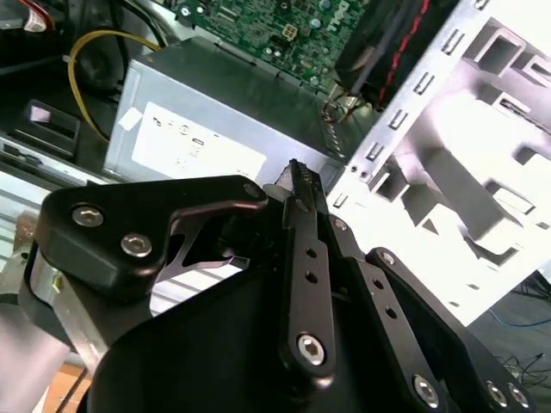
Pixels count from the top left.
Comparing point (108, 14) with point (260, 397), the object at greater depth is point (108, 14).
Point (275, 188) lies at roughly 14.0 cm from the camera.
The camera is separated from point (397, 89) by 18.7 cm.
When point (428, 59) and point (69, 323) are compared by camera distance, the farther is point (428, 59).
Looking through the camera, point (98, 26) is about 32.1 cm away.
